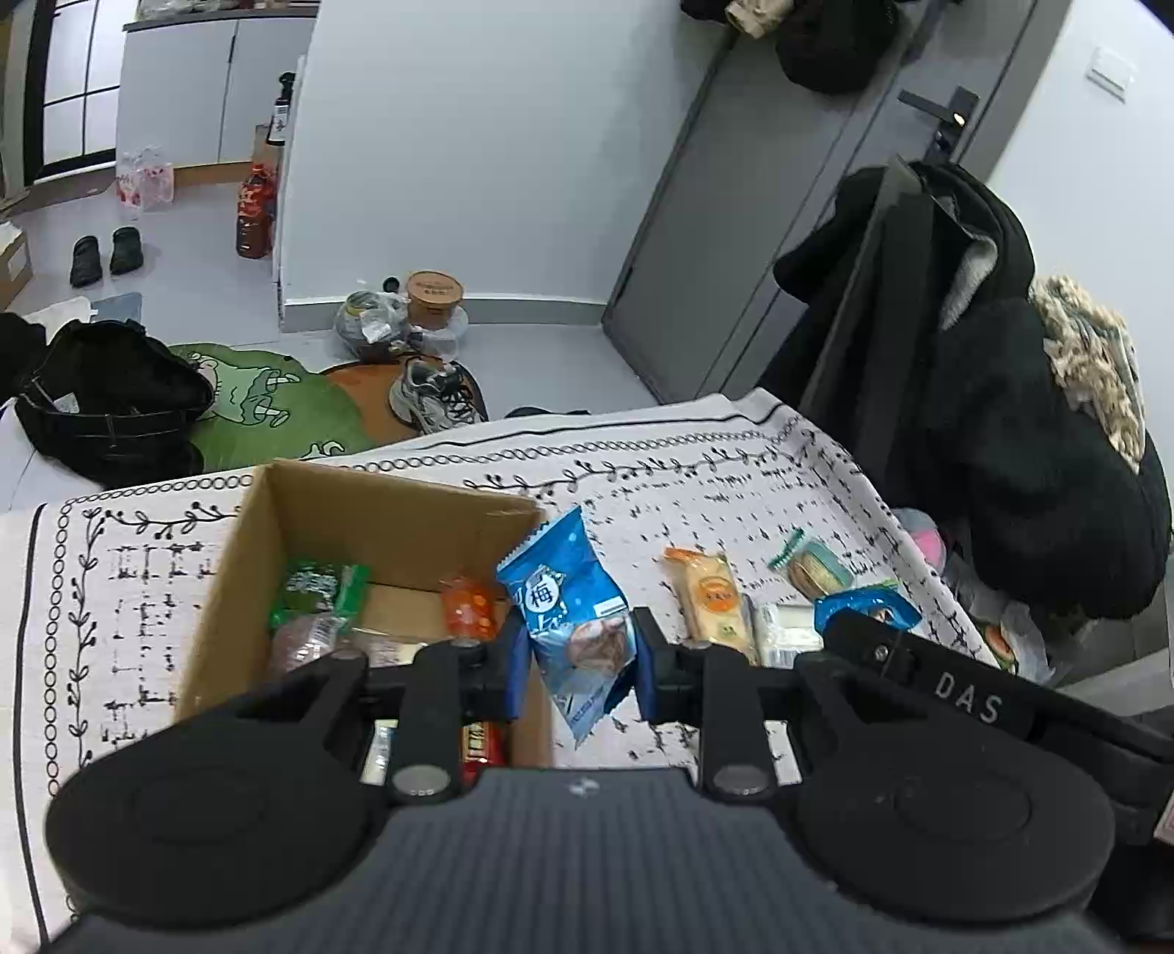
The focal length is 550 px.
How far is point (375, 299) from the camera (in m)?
1.076
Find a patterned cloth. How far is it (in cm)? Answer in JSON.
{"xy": [706, 498], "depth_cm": 45.4}
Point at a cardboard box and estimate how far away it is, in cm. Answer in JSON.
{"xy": [417, 534], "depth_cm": 28.8}
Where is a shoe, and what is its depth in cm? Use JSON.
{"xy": [430, 398], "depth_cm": 99.3}
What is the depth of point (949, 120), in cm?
61.5
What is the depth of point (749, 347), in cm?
116.1
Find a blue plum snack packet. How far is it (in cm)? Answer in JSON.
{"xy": [572, 607], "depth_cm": 13.2}
